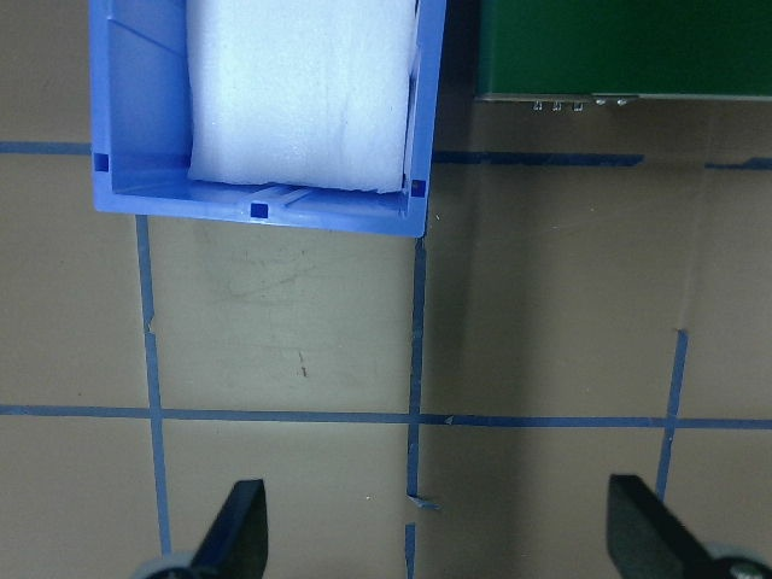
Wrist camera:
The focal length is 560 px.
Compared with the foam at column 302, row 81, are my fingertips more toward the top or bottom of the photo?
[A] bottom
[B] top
A
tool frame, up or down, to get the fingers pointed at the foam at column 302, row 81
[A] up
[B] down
A
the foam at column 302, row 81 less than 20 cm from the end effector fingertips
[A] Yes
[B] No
B
